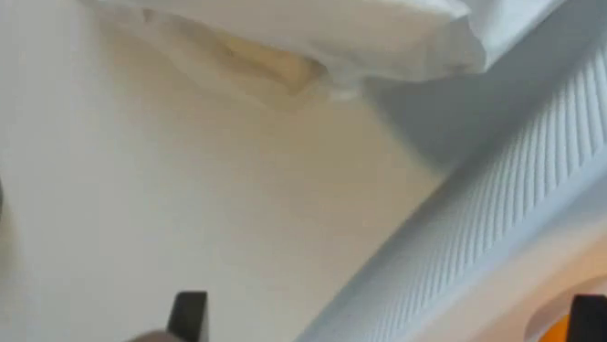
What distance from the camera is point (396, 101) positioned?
1.492 ft

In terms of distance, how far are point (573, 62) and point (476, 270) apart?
0.173 metres

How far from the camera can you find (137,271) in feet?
1.902

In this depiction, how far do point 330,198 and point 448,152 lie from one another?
0.301 ft

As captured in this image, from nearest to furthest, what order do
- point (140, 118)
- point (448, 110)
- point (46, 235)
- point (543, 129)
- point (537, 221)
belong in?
point (537, 221) → point (543, 129) → point (448, 110) → point (140, 118) → point (46, 235)

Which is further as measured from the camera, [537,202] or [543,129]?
[543,129]

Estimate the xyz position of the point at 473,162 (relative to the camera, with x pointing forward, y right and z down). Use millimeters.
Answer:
(449, 111, -5)

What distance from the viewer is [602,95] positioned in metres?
0.322

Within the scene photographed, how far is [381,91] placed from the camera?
456 millimetres

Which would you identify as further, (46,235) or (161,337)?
(46,235)

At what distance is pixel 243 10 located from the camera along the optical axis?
0.991ft

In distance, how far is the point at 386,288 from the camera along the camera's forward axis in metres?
0.417

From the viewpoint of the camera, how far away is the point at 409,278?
386mm

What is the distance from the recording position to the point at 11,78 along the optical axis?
56.1 cm

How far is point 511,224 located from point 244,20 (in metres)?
0.151

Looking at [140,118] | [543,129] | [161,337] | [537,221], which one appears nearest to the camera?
[161,337]

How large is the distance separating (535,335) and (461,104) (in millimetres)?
178

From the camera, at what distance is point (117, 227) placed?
57.3 centimetres

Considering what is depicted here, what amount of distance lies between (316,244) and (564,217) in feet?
0.822

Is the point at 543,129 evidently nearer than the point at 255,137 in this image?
Yes

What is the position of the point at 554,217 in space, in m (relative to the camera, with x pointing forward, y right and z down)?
(0.282, 0.103, 0.019)

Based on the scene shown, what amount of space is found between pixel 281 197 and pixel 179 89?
11.2 cm

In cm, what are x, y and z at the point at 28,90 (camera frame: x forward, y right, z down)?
(55.9, -23.2, -6.7)
